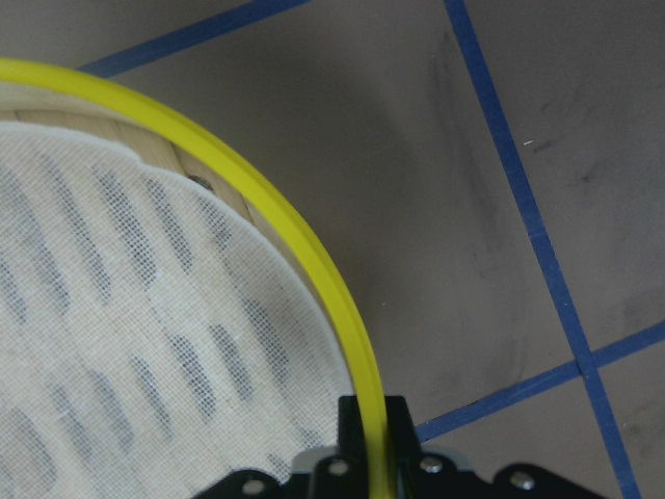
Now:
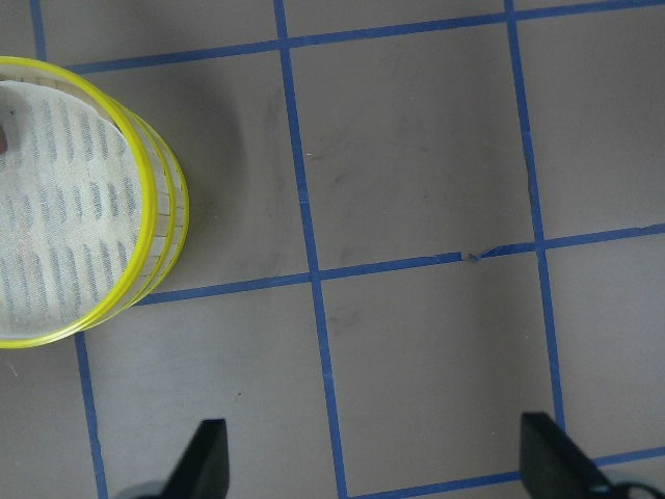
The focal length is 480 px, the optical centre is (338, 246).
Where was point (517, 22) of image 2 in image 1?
out of view
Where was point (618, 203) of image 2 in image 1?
out of view
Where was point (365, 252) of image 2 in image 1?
[664, 296]
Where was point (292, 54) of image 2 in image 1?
out of view
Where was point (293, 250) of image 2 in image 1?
[538, 326]
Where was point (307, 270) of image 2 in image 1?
[570, 358]
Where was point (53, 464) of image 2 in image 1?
out of view
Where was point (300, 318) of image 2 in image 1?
[577, 445]
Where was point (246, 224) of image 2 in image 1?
[443, 301]
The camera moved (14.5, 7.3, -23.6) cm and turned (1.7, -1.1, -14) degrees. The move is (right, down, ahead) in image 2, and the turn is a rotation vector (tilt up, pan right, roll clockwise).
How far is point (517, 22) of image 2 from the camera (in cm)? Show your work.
Match in image 1: out of view, so can't triangulate
Estimated depth ≈ 49.4 cm
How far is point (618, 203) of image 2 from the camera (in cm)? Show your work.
Match in image 1: out of view, so can't triangulate
Estimated depth ≈ 50.5 cm
